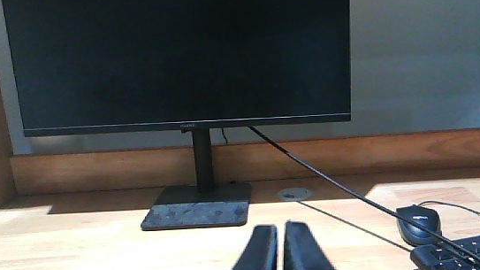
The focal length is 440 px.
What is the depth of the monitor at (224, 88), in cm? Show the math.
True size ~ 52.5 cm
Edges: (15, 88), (350, 88)
Size in pixels = 350 - 15 = 335 px
Depth = focal length * true size / size in pixels = 440 * 52.5 / 335 = 69.0 cm
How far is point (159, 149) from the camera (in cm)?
86.6
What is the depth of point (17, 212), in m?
0.800
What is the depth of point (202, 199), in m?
0.791
